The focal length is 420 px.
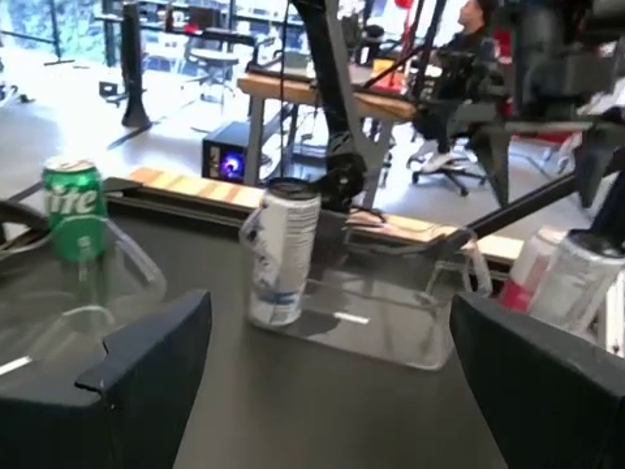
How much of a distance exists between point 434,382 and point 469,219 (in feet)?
9.23

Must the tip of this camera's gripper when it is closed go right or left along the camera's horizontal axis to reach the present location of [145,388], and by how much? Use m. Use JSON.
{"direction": "left", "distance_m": 0.033}

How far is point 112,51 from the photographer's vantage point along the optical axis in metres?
4.56

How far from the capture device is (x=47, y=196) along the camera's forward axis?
0.47m

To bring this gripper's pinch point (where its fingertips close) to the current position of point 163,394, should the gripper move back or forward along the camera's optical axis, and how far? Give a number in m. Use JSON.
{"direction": "back", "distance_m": 0.034}

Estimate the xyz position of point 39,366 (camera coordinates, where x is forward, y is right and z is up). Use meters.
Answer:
(0.373, -0.252, -0.122)

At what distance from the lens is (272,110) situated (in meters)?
2.13

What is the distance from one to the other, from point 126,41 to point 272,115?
2.04m

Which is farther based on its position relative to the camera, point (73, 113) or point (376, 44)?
point (73, 113)

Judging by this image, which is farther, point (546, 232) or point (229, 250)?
point (229, 250)

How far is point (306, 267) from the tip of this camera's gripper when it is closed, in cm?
33.9

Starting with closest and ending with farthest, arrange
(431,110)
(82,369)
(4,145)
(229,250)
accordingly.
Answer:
(82,369)
(229,250)
(431,110)
(4,145)

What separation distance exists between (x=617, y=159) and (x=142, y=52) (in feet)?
12.68

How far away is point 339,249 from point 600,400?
1.818 feet

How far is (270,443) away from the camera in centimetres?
34.9

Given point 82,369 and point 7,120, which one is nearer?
point 82,369

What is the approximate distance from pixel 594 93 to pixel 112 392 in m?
0.44

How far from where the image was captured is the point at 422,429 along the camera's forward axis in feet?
1.28

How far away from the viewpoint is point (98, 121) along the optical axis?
3.64 m

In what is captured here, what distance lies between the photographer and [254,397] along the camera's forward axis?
388 mm

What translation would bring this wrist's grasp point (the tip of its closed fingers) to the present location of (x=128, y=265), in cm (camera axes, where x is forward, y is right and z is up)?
(28.8, -18.3, -0.9)

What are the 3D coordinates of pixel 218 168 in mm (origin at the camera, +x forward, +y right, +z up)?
(2220, -503, 348)

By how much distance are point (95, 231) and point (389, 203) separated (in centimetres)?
272.5

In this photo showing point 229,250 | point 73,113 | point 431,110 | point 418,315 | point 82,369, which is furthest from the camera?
point 73,113

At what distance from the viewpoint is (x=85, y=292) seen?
0.47 metres

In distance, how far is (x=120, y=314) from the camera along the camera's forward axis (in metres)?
0.44

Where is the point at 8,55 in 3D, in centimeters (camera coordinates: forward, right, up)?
(452.0, -339.1, 199.6)
